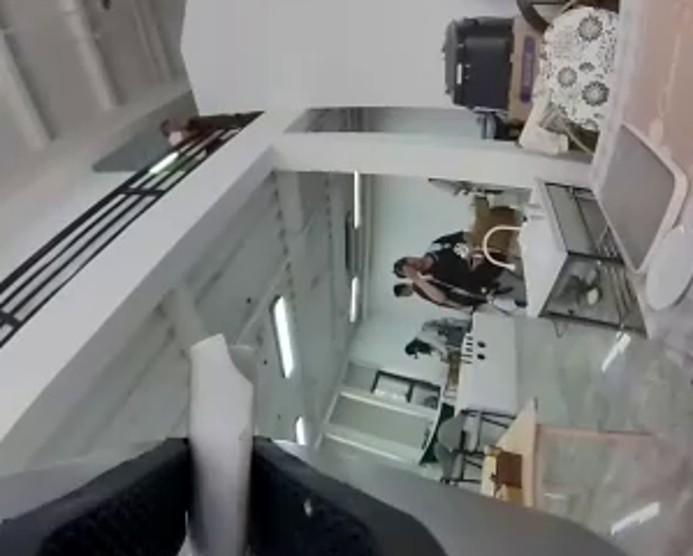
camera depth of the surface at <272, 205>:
318.3 cm.
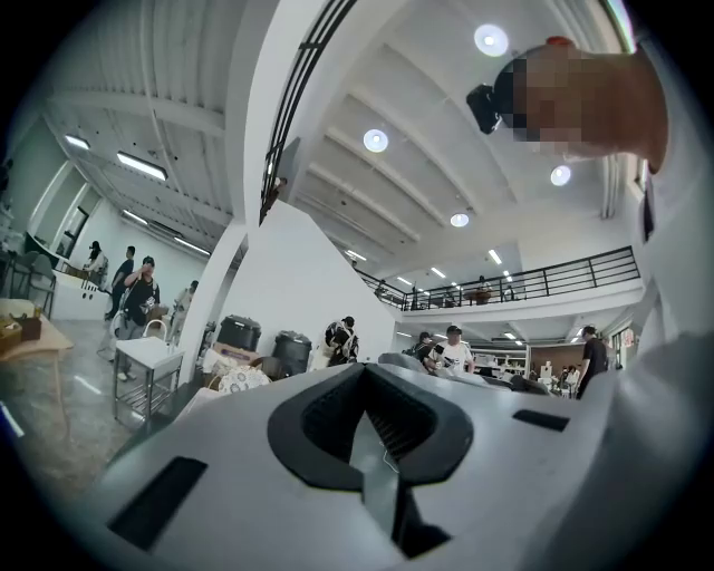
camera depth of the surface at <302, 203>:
634.7 cm.
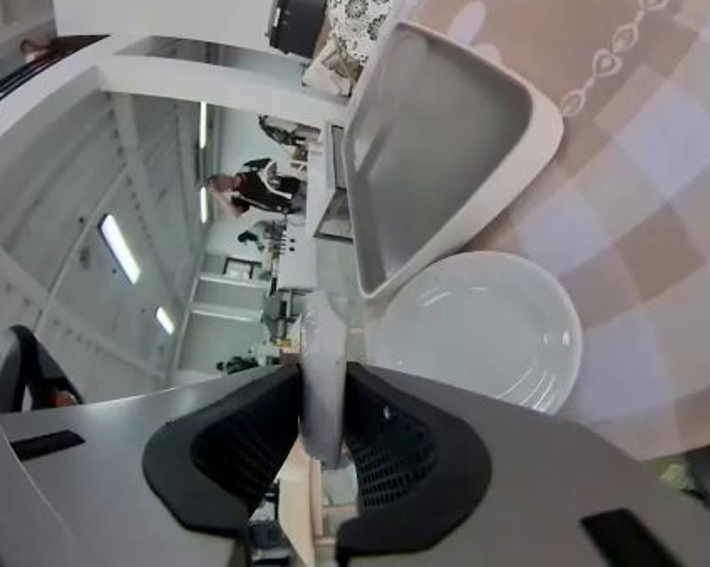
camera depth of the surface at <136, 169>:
204.4 cm.
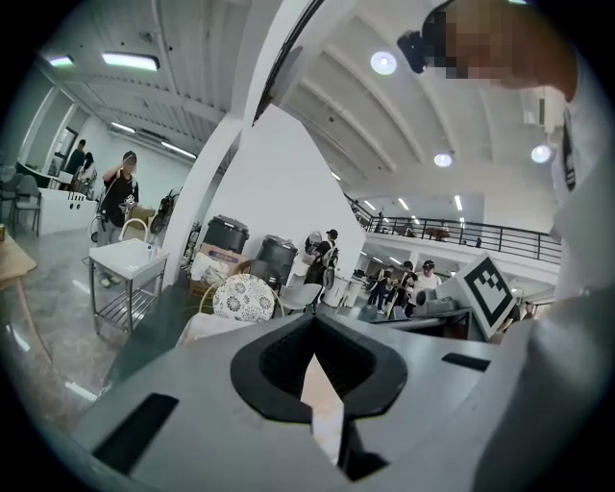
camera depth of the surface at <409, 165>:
517.5 cm.
